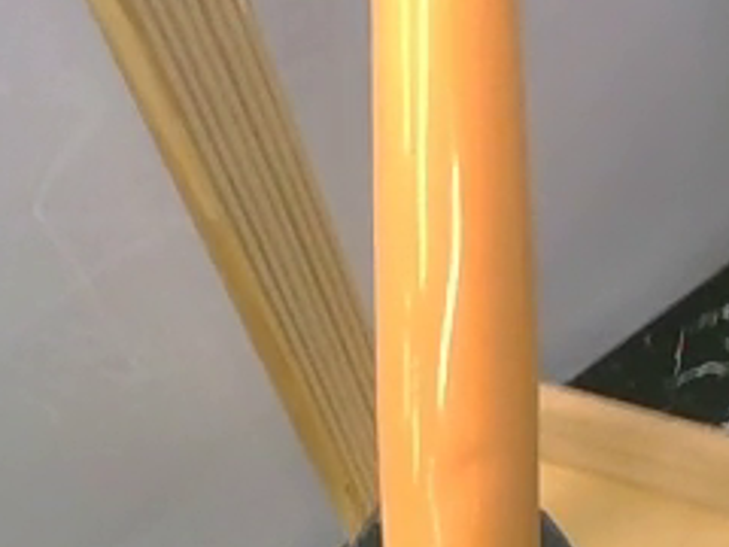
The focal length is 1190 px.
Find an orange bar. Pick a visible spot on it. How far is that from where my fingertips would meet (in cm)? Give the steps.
Where the fingertips would meet: at (468, 530), depth ≈ 14.9 cm
Orange bar: at (454, 192), depth ≈ 8.7 cm
Forward = object depth − fingertip depth = 8.7 − 14.9 = -6.2 cm
Right of the fingertips ≈ 0.0 cm
Down from the fingertips ≈ -3.3 cm
Distance = √(forward² + right² + down²) = √((-6.2)² + 0.0² + (-3.3)²) = 7.0 cm
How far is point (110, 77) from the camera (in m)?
0.454
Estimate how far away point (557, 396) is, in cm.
62.1
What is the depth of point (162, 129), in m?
0.359
